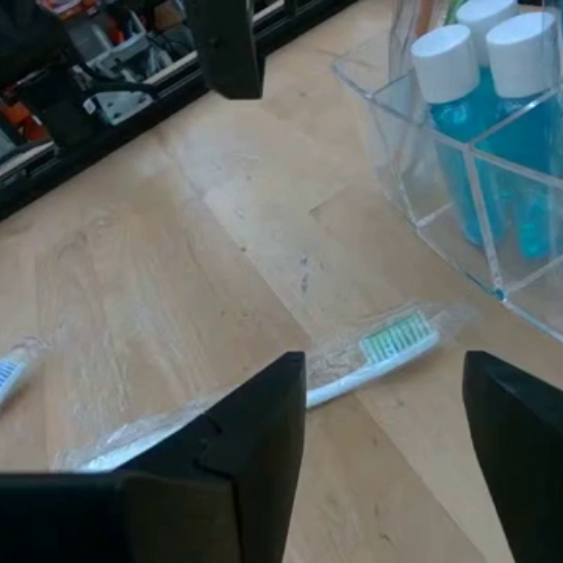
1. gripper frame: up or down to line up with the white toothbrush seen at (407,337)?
down
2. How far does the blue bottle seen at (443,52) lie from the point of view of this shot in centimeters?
17.9 cm
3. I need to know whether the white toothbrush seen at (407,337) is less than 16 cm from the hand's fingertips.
yes
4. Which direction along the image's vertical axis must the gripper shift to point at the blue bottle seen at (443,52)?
up
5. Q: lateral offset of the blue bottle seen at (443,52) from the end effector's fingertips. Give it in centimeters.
2.7 cm right
